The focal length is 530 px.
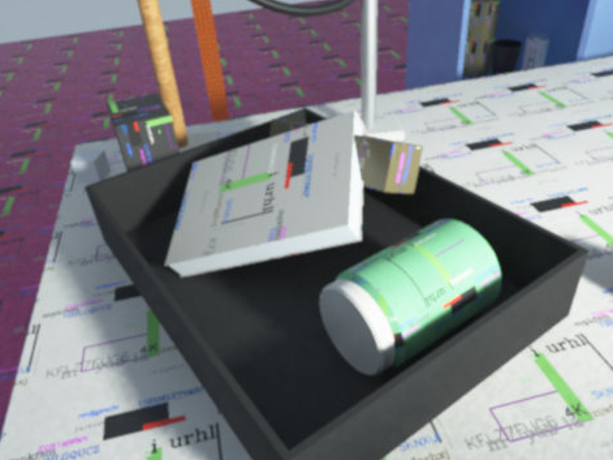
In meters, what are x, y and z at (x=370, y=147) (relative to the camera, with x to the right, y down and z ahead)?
(0.060, -0.077, 0.491)

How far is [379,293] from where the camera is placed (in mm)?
394

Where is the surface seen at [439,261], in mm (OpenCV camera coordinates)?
(105, 25, 420)

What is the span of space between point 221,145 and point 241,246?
201 mm

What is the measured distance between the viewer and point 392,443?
379 millimetres

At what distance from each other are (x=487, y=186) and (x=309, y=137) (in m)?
0.257

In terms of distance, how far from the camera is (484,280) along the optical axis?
0.431 metres

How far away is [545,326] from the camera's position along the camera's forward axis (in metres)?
0.456

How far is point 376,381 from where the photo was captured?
431 millimetres

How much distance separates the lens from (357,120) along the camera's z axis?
1.735ft

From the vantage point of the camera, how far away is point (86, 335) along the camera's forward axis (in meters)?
0.497

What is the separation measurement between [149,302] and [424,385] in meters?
0.279

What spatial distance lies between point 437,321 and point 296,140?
0.780 feet

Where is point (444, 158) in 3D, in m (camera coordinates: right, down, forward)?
(0.189, -0.098, 0.720)

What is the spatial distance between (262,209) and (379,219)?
0.538ft

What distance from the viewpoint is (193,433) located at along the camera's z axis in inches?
16.02

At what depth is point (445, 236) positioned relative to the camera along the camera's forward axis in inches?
17.31
